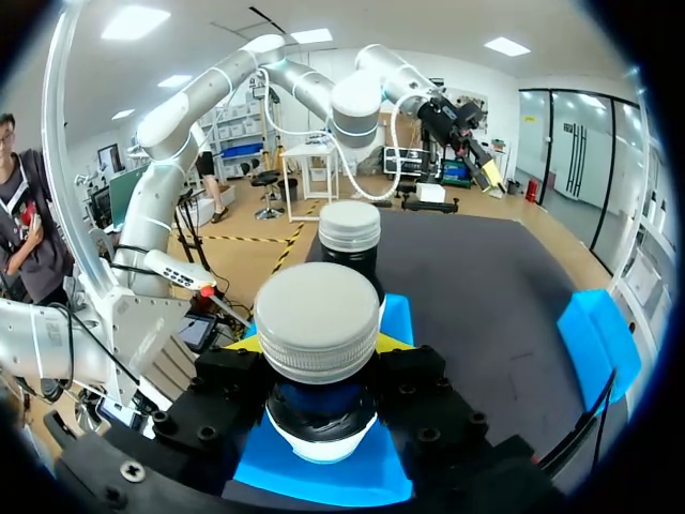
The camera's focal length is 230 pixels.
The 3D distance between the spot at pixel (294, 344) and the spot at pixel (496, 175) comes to 37.7 centimeters.
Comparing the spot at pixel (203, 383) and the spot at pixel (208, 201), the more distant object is the spot at pixel (208, 201).
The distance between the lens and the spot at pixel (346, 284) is 8.1 centimeters.
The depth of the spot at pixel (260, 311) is 7.2 centimeters.
